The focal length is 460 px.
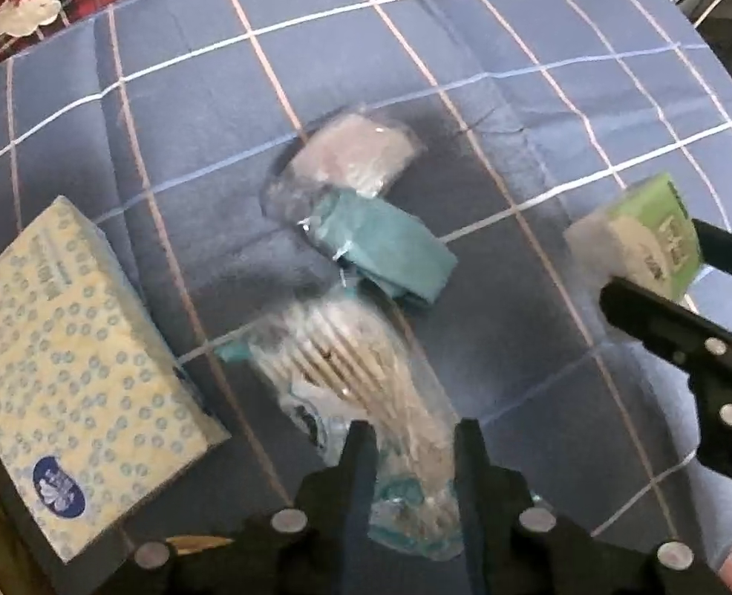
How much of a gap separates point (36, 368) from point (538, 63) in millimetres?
352

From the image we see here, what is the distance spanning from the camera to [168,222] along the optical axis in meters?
0.225

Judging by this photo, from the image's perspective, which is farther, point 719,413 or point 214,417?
point 214,417

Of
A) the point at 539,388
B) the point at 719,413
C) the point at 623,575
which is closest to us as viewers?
the point at 623,575

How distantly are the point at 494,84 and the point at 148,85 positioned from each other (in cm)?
22.5

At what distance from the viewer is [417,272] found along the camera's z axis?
212 millimetres

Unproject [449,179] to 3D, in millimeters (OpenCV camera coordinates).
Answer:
(46, -67, 248)

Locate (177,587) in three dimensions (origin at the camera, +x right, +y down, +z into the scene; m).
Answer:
(-0.035, 0.050, 0.063)

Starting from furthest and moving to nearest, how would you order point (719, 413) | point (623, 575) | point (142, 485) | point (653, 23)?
point (653, 23) → point (142, 485) → point (719, 413) → point (623, 575)

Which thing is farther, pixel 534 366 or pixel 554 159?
pixel 554 159

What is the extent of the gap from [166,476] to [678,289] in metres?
0.209

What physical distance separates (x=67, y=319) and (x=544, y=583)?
0.596 ft

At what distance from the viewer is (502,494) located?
3.20 inches

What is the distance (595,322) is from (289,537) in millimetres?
223

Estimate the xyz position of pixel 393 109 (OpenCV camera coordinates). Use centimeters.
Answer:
(1.5, -11.3, 25.6)

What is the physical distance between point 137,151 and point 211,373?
0.138 metres

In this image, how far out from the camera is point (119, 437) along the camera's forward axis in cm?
14.8

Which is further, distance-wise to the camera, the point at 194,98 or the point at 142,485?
the point at 194,98

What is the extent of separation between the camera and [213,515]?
193 millimetres

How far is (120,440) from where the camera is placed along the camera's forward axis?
0.484 feet

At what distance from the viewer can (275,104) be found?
24.9 cm

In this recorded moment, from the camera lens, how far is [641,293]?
13.2cm

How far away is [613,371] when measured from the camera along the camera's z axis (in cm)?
23.2
